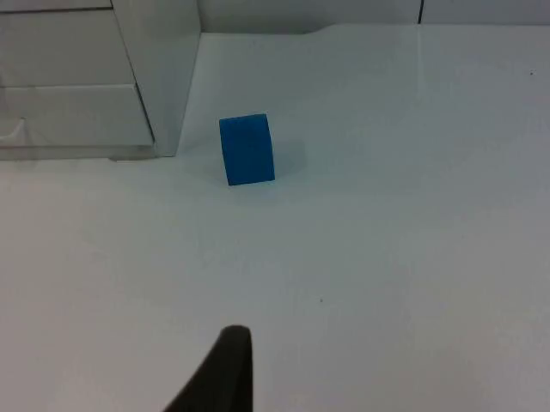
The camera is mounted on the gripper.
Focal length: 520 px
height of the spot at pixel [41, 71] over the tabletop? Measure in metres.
about 0.116 metres
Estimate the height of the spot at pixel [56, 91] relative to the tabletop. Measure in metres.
about 0.094 metres
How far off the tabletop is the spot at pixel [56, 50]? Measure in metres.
about 0.137 metres
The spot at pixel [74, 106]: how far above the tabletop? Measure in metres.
about 0.075 metres
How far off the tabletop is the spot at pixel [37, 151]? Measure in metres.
about 0.015 metres
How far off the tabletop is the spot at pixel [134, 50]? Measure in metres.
about 0.132 metres
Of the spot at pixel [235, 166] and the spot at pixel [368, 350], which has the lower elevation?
the spot at pixel [368, 350]
